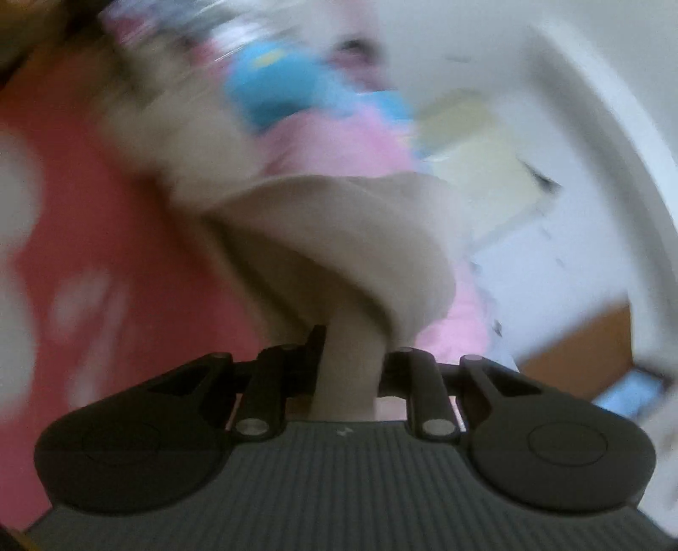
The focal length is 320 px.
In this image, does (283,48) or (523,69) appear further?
(523,69)

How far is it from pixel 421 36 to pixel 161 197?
1.810 meters

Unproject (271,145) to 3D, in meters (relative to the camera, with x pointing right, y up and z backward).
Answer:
(-0.148, 0.240, -0.606)

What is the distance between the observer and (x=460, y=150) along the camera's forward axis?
2065 millimetres

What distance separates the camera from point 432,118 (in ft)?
7.072

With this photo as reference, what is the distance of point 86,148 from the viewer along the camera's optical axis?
0.202m

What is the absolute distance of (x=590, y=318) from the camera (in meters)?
2.029

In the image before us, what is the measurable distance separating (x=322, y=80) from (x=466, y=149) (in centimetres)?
181.3

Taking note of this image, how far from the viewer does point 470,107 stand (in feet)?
6.774

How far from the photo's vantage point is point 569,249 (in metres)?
2.133

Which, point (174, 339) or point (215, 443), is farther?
point (174, 339)

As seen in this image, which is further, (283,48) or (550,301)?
(550,301)

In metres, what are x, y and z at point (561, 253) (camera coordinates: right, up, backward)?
(1.786, 0.079, -2.159)

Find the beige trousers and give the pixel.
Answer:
(339, 237)

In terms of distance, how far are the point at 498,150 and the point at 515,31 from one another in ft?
3.176

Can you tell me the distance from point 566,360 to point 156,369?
2572 mm

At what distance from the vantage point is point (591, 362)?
1843mm

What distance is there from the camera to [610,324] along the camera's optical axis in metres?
1.756
